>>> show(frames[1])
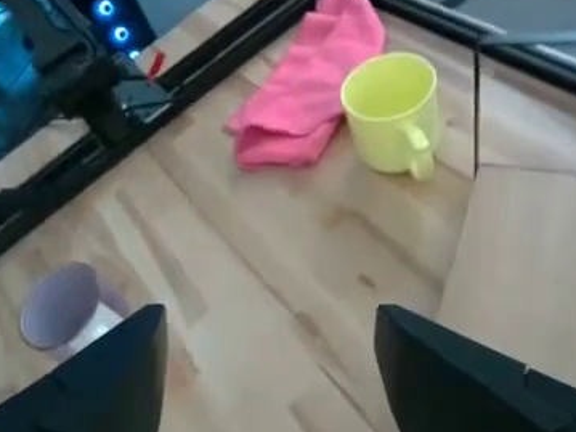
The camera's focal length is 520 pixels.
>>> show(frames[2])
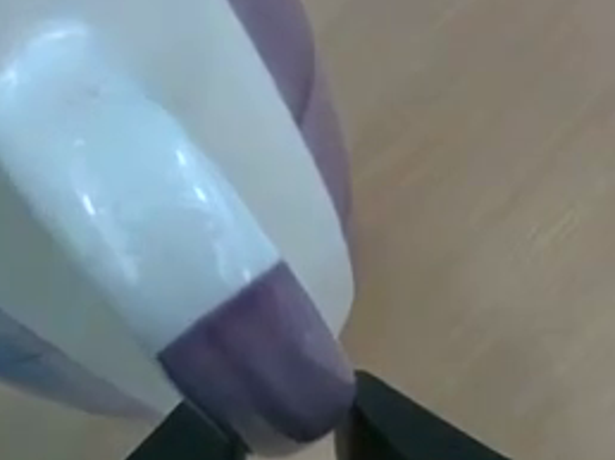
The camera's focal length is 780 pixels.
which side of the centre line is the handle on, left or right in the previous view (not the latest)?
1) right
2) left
1
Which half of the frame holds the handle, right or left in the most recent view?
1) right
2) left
2
